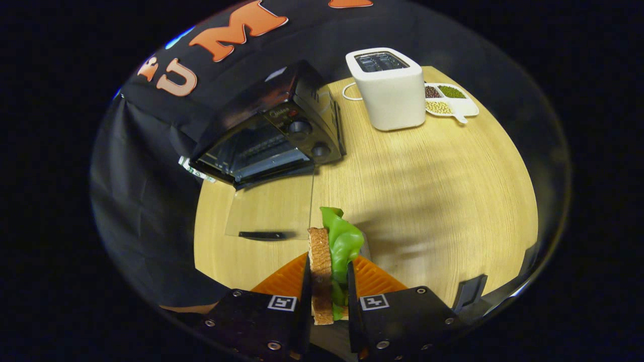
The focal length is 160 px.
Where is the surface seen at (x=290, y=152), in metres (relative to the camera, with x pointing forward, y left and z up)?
(0.370, 0.086, 0.094)

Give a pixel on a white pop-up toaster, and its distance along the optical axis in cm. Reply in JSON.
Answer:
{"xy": [390, 90], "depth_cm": 20.0}

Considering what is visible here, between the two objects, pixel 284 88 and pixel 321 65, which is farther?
pixel 321 65

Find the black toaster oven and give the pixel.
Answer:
(272, 127)

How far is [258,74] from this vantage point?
0.464 m

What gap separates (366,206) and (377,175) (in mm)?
68

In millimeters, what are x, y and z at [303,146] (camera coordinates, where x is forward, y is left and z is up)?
(268, 40, 80)

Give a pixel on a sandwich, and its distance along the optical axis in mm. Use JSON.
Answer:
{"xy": [332, 254], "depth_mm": 118}

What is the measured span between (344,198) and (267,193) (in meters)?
0.200

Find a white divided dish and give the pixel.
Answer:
(453, 103)

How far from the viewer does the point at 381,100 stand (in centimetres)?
22.4

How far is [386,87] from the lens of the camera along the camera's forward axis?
7.64 inches

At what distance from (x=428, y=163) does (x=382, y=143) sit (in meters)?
0.102

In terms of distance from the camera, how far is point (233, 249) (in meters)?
0.388

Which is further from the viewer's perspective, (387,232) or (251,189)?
(251,189)

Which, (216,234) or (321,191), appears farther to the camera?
(216,234)

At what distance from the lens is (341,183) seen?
315mm

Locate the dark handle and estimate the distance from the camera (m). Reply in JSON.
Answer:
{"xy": [261, 235], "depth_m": 0.300}

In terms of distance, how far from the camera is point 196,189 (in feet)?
2.775

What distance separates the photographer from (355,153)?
0.323 metres

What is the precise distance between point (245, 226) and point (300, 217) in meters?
0.182

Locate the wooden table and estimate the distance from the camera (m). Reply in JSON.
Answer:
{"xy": [427, 201], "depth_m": 0.235}

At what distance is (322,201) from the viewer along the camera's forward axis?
12.58 inches
